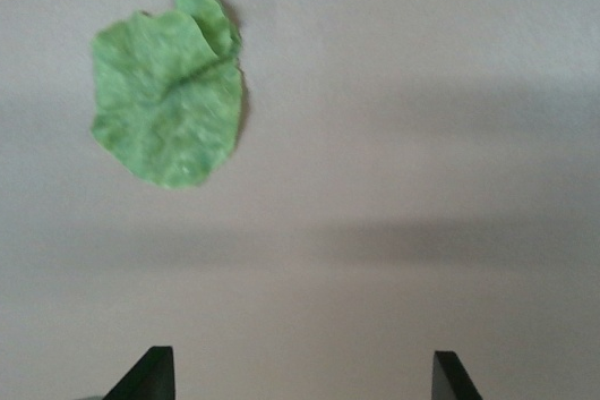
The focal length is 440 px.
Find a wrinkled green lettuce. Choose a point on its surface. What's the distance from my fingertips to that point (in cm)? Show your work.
Where the fingertips would meet: pixel (304, 371), depth ≈ 16.4 cm
Wrinkled green lettuce: pixel (168, 81), depth ≈ 27.7 cm
Forward = object depth − fingertip depth = 27.7 − 16.4 = 11.3 cm
Right of the fingertips ≈ -9.3 cm
Down from the fingertips ≈ -14.1 cm
Total distance = √(forward² + right² + down²) = √(11.3² + (-9.3)² + (-14.1)²) = 20.3 cm
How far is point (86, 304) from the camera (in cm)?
34.0
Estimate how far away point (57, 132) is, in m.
0.303
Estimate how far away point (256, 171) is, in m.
0.306
